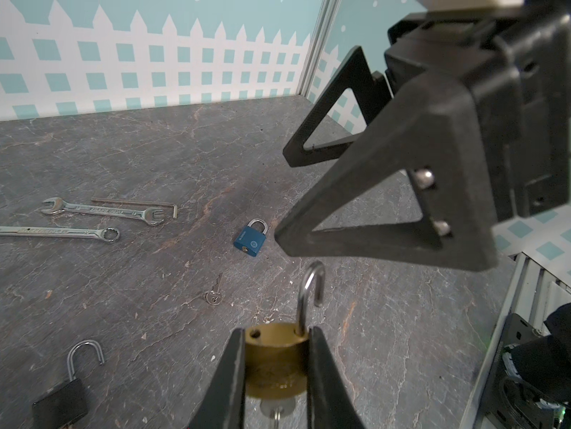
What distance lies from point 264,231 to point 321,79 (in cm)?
62.6

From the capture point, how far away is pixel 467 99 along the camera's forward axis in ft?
0.194

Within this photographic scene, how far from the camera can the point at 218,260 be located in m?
0.332

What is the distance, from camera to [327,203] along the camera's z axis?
0.093 m

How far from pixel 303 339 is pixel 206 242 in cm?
28.1

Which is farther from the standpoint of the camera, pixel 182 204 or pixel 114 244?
pixel 182 204

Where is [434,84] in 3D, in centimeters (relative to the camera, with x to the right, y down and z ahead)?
(4.0, -3.3, 6.6)

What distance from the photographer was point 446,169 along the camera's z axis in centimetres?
7.1

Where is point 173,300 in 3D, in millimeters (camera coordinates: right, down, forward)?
(-134, 96, 281)

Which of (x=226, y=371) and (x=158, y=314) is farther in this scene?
(x=158, y=314)

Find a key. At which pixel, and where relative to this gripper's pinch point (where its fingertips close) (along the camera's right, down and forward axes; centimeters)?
[274,408], offset (0.1, 2.1, -0.2)

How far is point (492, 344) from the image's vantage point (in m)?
0.381

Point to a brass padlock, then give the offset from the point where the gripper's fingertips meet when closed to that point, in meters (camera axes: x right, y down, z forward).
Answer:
[274,367], offset (0.002, 0.003, -0.008)

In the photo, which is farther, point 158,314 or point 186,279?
point 186,279

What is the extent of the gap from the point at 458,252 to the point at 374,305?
0.302 meters

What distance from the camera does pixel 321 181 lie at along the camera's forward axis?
9.5 centimetres

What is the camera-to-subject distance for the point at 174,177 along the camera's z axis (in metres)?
0.403

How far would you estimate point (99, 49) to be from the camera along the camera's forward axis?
422 millimetres

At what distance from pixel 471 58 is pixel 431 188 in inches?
1.37
